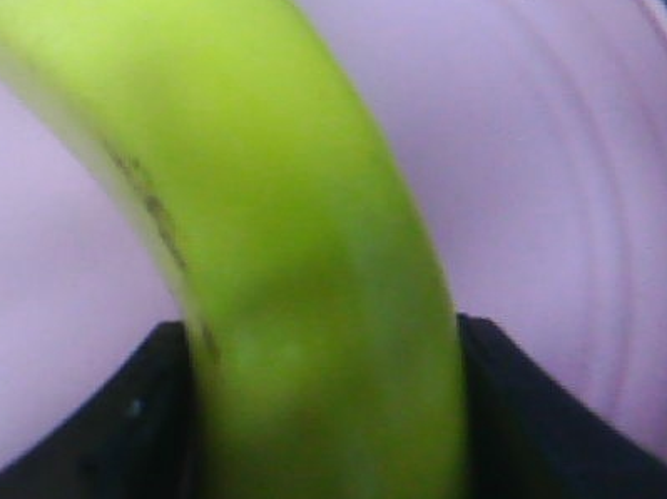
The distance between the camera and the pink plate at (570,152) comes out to 17.2 centimetres.
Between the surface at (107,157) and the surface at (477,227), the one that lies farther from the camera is the surface at (477,227).
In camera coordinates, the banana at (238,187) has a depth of 8.9 centimetres.
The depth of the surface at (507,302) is 16.6 centimetres.
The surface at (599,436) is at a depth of 8.4 centimetres.
